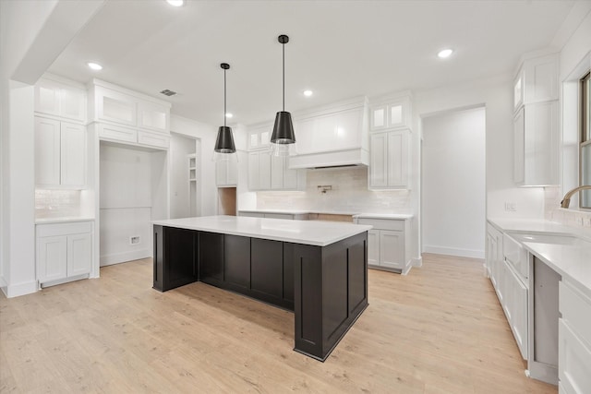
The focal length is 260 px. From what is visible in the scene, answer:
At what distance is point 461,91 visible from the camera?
394 centimetres

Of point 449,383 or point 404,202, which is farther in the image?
point 404,202

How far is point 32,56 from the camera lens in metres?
2.53

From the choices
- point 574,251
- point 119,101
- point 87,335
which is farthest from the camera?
point 119,101

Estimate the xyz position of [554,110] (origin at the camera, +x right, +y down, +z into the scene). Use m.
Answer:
(2.82, -0.95, 2.85)

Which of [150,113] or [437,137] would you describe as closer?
[150,113]

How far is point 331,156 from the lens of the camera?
4.66 m

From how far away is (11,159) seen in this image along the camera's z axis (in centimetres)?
311

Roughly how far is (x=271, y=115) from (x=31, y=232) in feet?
13.8

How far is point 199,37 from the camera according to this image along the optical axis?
9.09ft

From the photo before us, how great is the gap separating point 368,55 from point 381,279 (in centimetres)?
299

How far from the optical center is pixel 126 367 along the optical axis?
181cm

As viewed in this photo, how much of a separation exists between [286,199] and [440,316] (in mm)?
3972

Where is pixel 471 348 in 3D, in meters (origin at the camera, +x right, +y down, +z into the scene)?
(1.38, 1.19, 2.05)

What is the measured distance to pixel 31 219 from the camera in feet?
10.7

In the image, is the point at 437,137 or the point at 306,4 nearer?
the point at 306,4

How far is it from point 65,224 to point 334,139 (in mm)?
4220

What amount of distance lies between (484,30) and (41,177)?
562cm

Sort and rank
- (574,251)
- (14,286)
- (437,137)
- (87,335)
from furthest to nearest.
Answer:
(437,137) > (14,286) > (87,335) > (574,251)

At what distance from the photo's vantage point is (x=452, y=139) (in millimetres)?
5184

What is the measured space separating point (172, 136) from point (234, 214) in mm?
2601

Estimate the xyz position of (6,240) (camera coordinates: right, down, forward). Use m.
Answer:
(-3.64, 0.55, 3.29)

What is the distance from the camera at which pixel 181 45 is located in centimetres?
293
